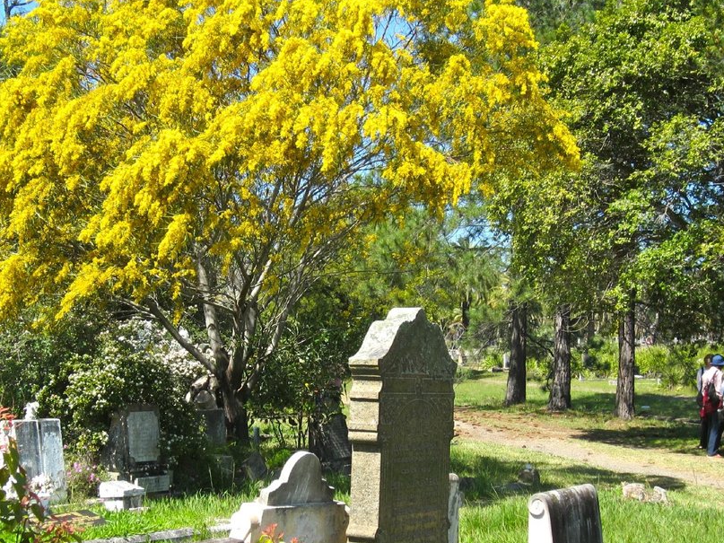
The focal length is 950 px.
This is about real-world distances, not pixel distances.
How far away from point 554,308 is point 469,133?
1208 cm

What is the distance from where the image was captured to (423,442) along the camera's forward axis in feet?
18.7

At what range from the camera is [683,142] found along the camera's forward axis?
740 inches

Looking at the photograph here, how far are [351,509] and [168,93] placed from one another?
8.10 meters

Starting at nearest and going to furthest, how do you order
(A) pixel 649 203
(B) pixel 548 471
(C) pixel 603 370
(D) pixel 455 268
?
1. (B) pixel 548 471
2. (A) pixel 649 203
3. (D) pixel 455 268
4. (C) pixel 603 370

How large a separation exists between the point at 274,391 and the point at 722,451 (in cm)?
1000

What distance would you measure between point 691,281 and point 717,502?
6558mm

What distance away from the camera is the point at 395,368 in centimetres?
547

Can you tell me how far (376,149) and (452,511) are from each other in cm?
689

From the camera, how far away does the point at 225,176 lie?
12.7 meters

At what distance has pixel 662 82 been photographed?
19.9 m

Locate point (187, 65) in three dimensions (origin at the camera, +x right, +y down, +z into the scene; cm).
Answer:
(-226, -265, 1226)

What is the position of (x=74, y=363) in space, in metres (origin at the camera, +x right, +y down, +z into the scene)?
(-4.17, 1.32, 13.48)

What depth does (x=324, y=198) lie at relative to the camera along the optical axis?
13764 millimetres

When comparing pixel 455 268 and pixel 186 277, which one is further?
pixel 455 268

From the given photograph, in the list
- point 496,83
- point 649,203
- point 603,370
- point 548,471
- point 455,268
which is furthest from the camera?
point 603,370

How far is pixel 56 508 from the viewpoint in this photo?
10.9m

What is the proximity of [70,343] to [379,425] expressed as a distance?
9910 millimetres

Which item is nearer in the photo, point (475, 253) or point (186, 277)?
point (186, 277)

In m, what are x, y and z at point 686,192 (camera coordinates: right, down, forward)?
(6.65, -1.61, 20.14)

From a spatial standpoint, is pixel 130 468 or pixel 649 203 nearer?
pixel 130 468

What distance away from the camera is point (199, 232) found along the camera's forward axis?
12.9m

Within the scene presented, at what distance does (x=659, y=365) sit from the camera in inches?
1611
